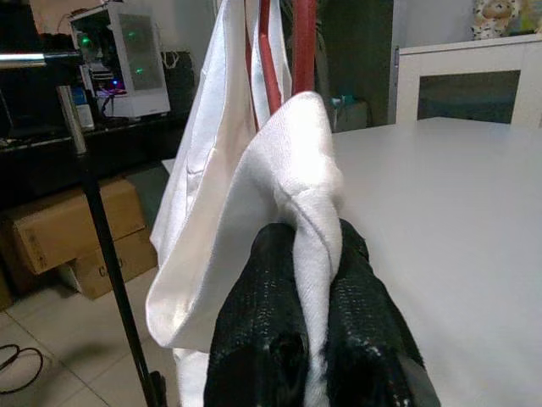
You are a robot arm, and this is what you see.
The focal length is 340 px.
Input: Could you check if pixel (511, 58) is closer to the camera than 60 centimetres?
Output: no
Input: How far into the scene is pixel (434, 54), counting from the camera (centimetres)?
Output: Around 94.4 centimetres.
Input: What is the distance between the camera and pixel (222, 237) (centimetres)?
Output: Looks like 10.5 centimetres.
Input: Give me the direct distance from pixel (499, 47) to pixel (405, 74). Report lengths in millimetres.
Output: Around 232 millimetres.
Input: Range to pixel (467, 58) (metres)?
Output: Its depth is about 0.909 metres.
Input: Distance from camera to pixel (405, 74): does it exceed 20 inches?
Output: yes
